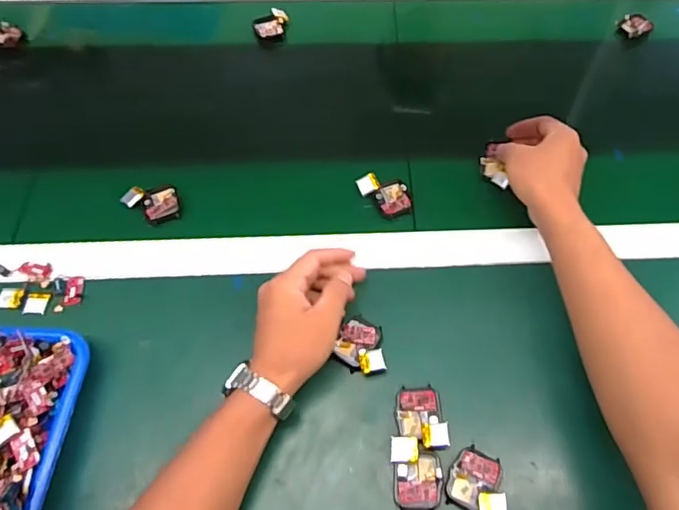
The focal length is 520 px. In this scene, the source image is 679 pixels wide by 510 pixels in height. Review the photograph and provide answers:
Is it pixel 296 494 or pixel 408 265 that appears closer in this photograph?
pixel 296 494

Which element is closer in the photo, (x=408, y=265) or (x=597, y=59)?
(x=408, y=265)

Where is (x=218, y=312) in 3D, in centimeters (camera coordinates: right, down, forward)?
(-11.4, 5.5, 51.7)

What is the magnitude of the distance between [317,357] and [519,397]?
0.616 feet

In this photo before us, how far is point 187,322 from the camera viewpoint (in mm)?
507

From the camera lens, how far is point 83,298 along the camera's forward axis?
520 mm

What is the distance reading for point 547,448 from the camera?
0.427 m

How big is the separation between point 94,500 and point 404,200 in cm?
37.5

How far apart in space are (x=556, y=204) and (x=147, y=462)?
407mm

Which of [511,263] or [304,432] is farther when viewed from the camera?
[511,263]

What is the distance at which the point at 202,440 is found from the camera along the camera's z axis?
0.396m

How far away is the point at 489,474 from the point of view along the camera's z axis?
16.18 inches

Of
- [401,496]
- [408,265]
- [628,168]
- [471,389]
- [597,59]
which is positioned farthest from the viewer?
[597,59]

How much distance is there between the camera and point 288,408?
1.405 ft

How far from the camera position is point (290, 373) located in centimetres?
41.5

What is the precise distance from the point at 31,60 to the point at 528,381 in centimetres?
120.7

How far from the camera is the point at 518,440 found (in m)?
0.436

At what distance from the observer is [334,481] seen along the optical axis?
1.393 feet

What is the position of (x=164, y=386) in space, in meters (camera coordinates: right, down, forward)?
(-0.151, 0.115, 0.478)

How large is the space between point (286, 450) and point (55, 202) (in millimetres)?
357

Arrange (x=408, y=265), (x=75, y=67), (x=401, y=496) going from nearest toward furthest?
(x=401, y=496) → (x=408, y=265) → (x=75, y=67)

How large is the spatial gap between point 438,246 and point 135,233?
309 mm

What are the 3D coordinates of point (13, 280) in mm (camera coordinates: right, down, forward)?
(-307, 24, 530)
